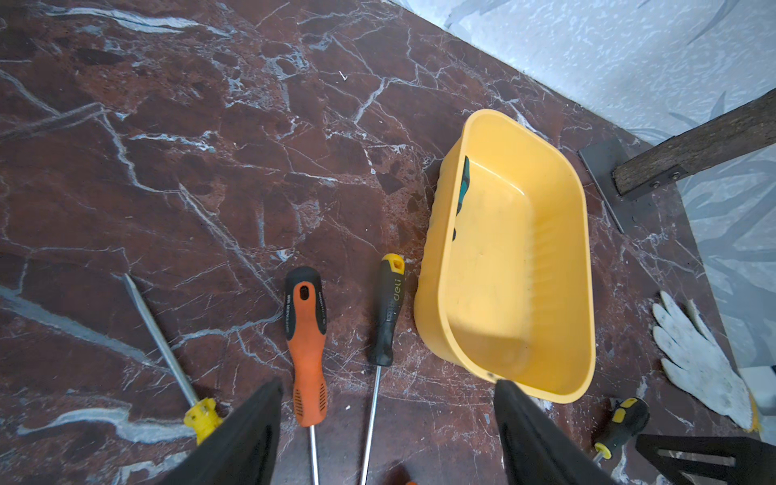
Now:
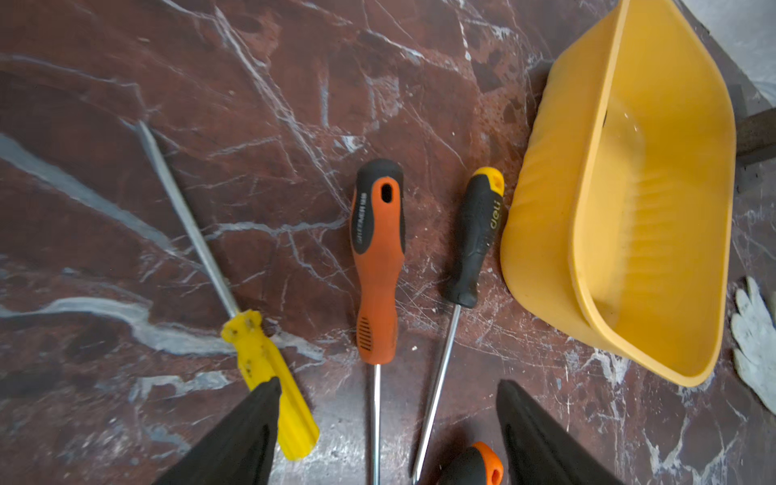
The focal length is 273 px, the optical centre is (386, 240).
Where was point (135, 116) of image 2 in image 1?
[121, 270]
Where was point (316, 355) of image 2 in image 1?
hidden
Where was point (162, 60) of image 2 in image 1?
[141, 227]
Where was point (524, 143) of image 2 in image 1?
[427, 224]
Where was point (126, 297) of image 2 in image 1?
[112, 404]
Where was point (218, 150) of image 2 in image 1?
[182, 281]
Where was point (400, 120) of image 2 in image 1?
[322, 229]
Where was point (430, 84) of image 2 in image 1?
[344, 198]
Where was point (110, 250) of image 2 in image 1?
[101, 370]
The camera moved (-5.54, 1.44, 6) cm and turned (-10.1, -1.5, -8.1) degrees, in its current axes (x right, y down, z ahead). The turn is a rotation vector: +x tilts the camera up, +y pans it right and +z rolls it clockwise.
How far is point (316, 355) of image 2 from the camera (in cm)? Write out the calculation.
Match in image 1: hidden, so can't triangulate
Estimated depth ≈ 14.7 cm
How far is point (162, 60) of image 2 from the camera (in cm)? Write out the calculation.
Match in image 1: (141, 227)
Lens distortion: small, but non-square pixels can throw off triangulation
Estimated depth ≈ 13.1 cm
